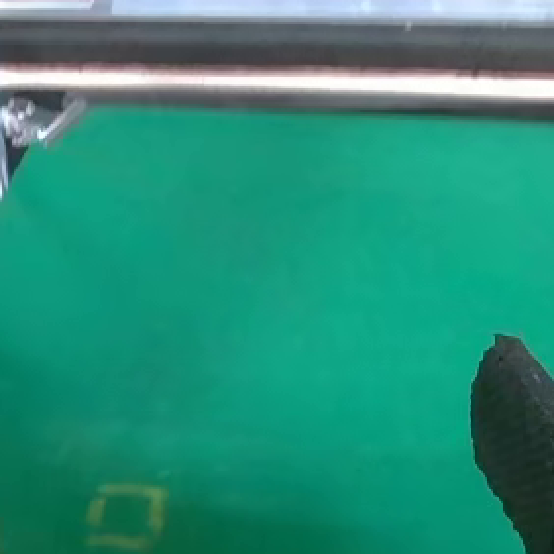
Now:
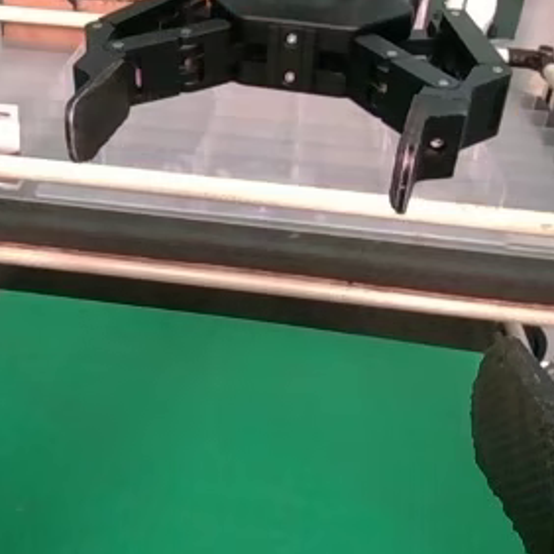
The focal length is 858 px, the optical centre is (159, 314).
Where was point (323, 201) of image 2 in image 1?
out of view
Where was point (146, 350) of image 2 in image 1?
[269, 151]
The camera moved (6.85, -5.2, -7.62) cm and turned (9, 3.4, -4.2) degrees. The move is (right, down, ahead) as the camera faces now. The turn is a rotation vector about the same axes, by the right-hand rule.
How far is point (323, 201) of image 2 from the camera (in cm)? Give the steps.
Match in image 1: out of view, so can't triangulate
Depth ≈ 107.6 cm
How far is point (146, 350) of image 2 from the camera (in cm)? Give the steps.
Match in image 1: (269, 151)
Lens distortion: small
Without the rotation = (269, 151) rotated by (-9, -3.4, 4.2) degrees = (223, 295)
Disparity in x = 223 − 146 = 77 px
Pixels from centre = 223 − 159 = 64 px
Depth = (focal length × move right − pixels from centre × move ahead) ÷ disparity = (858 × 6.85 − 64 × (-7.62)) ÷ 77 = (5877.3 − (-487.68)) ÷ 77 = 6364.98 ÷ 77 = 82.7 cm
